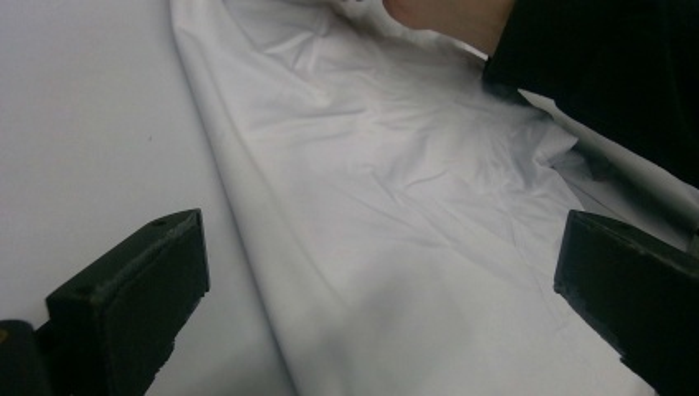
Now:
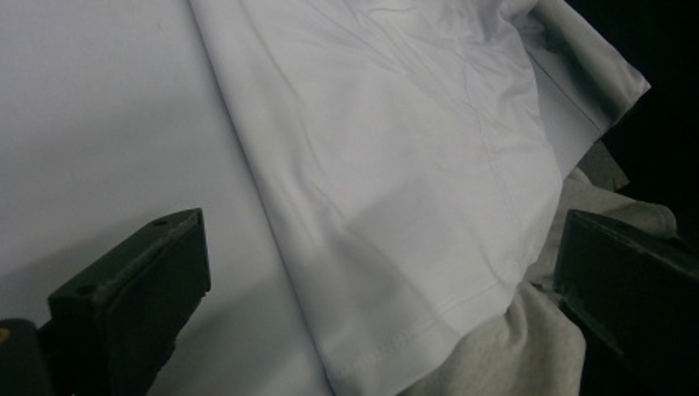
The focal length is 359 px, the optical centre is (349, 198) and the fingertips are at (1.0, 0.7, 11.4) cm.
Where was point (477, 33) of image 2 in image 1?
[516, 181]
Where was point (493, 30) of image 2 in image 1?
[533, 176]
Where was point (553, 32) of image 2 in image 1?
[595, 160]
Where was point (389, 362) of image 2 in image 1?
out of view
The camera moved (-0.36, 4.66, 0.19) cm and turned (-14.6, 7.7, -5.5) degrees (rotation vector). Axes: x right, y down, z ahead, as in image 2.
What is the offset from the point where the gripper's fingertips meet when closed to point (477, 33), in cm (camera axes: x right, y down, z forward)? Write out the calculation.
Match in image 1: (516, 181)
Lens distortion: small
With the camera's turn undone = (516, 181) rotated by (14.6, -7.7, 5.5) degrees = (471, 104)
Shift in y = 104 - 33 = 71 px
Pixels from centre = 104 - 198 = -94 px
Depth = (focal length * move down - pixels from centre * move ahead) / shift = (359 * 4.66 - (-94) * 0.19) / 71 = (1672.94 - (-17.86)) / 71 = 1690.8 / 71 = 23.8 cm
Right of the camera = (x - centre x) * depth / focal length = (477 - 349) * 23.8 / 359 = 8.5 cm
Down from the camera = (y - centre y) * depth / focal length = (33 - 198) * 23.8 / 359 = -10.9 cm
Offset = (right, down, depth) - fingertips = (8.5, -10.9, 23.8) - (1.0, 0.7, 11.4) = (7.5, -11.6, 12.4) cm
Between the fingers? no
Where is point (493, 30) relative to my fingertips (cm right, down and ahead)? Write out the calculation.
Match in image 1: (533, 176)
Lens distortion: small
With the camera's turn undone = (533, 176) rotated by (14.6, -7.7, 5.5) degrees = (487, 100)
Shift in y = 100 - 30 = 70 px
Pixels from centre = 100 - 198 = -98 px
Depth = (focal length * move down - pixels from centre * move ahead) / shift = (359 * 4.66 - (-98) * 0.19) / 70 = (1672.94 - (-18.62)) / 70 = 1691.56 / 70 = 24.2 cm
Right of the camera: about 9.8 cm
Down from the camera: about -11.4 cm
Offset = (right, down, depth) - fingertips = (9.8, -11.4, 24.2) - (1.0, 0.7, 11.4) = (8.8, -12.1, 12.8) cm
Between the fingers? no
